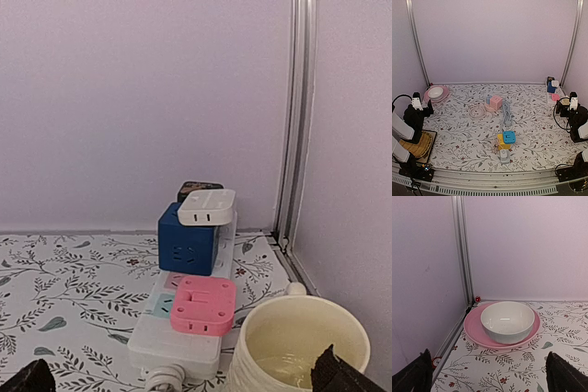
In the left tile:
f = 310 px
Query: Out of the blue cube socket at x=188, y=245 and the pink adapter at x=203, y=305, which is closer to the end effector?
A) the pink adapter
B) the blue cube socket
Result: A
Query: What's the distance between the gripper's fingertips and the white plug at x=207, y=207?
A) 489 millimeters
B) 225 millimeters
C) 152 millimeters
D) 332 millimeters
Result: B
Query: To center the cream cup at x=298, y=377 on the gripper's axis, what sideways and vertical motion is required?
A) 100 millimeters left and 134 millimeters up
B) 100 millimeters right and 134 millimeters up
C) 100 millimeters right and 134 millimeters down
D) 100 millimeters left and 134 millimeters down
Result: C
Query: Sideways adjustment for the white power strip at x=176, y=343? Roughly is fine.
Result: 4 millimeters left
Query: Still short of the white power strip at x=176, y=343 after the jaws advance 200 millimeters straight ahead?
A) No
B) Yes
Result: A
Query: Robot, how far forward along the approach axis is the cream cup at x=298, y=377 from your fingertips?
A) 90 millimeters
B) 179 millimeters
Result: A
